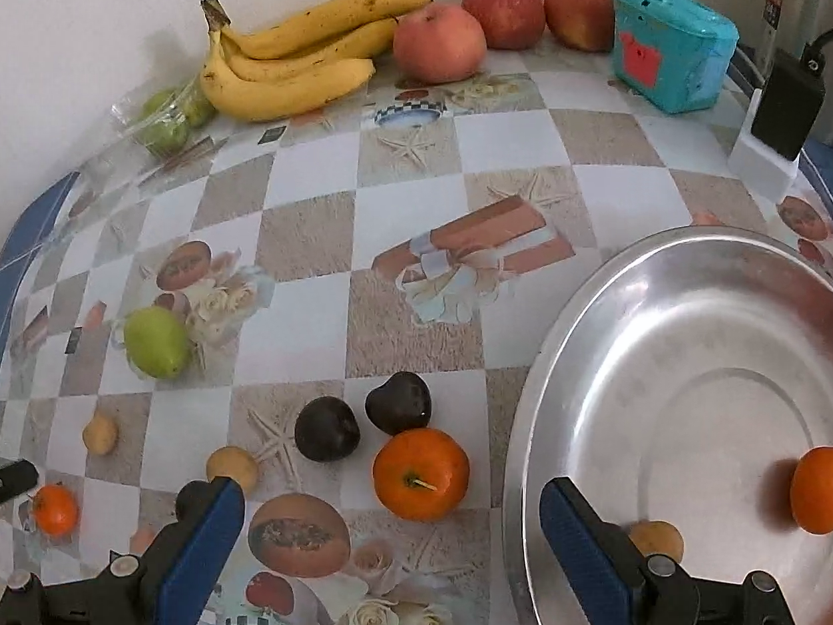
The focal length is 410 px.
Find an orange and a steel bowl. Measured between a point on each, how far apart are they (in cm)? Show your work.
Orange: at (422, 470), depth ≈ 14.3 cm
Steel bowl: at (681, 386), depth ≈ 15.1 cm
Offset across the image ≈ 12.4 cm
Depth offset = 15.1 − 14.3 = 0.8 cm
Distance = √(offset across the image² + depth offset²) = √(12.4² + 0.8²) = 12.4 cm
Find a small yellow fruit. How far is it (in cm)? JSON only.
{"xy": [230, 461], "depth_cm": 17.5}
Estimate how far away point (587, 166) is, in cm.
20.0
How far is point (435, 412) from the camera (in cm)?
17.9
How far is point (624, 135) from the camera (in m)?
0.203
